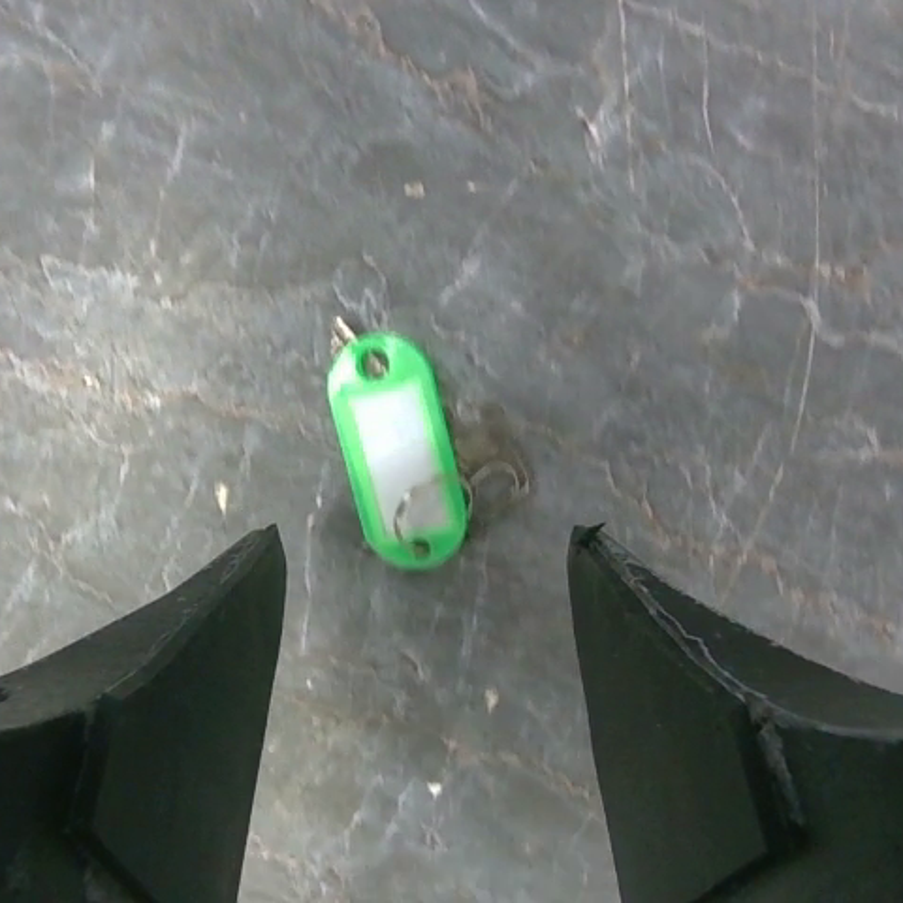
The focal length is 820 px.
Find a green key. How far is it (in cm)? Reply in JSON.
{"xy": [386, 403], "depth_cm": 16.5}
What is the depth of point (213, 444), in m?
0.170
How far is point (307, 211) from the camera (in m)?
0.165
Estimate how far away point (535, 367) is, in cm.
16.9
